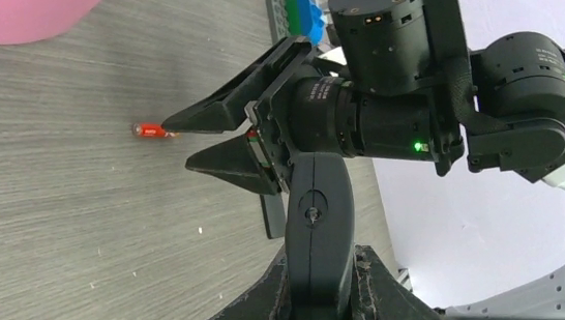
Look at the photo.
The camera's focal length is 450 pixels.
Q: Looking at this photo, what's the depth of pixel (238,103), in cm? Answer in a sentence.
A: The distance between the lens and pixel (238,103) is 31.4 cm.
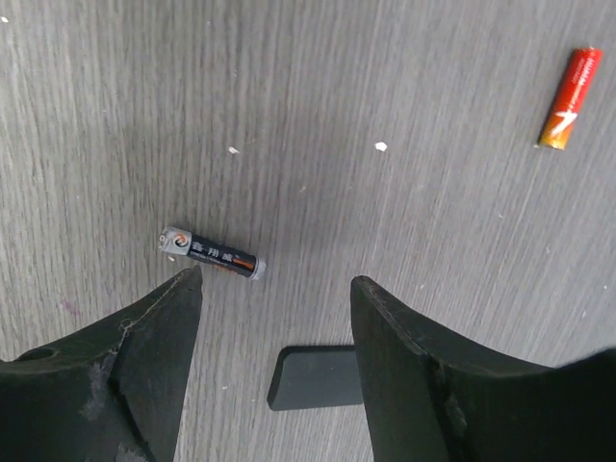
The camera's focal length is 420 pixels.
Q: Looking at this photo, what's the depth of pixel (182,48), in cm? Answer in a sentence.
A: The distance between the lens and pixel (182,48) is 13.3 cm.
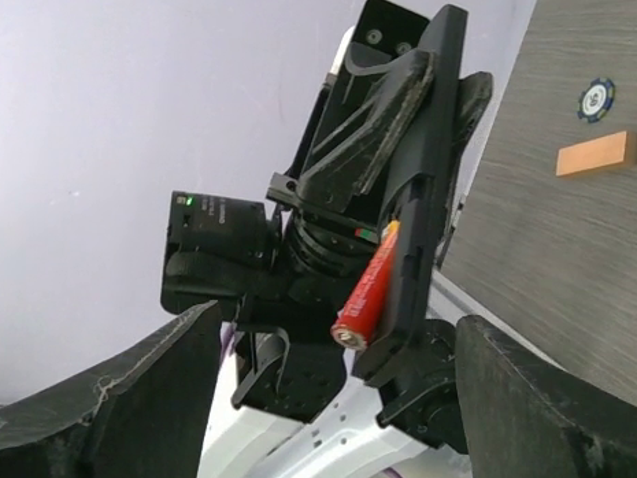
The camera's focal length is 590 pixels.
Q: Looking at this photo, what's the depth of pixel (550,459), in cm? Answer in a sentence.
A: The distance between the lens and pixel (550,459) is 8.0 cm.
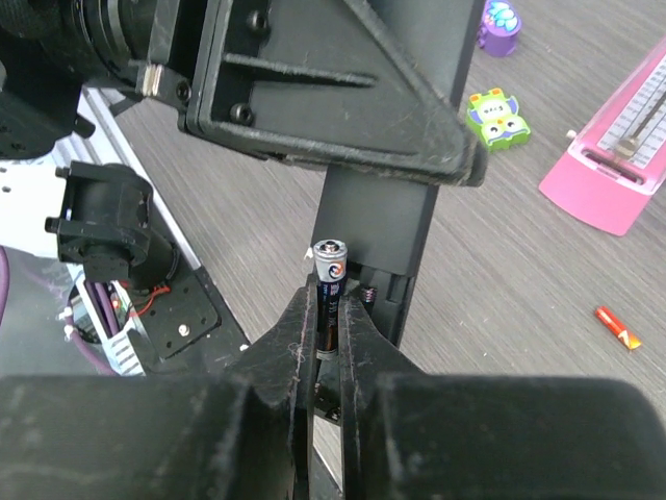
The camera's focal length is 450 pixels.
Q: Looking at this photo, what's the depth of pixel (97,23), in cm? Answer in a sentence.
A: The distance between the lens and pixel (97,23) is 17.6 cm.
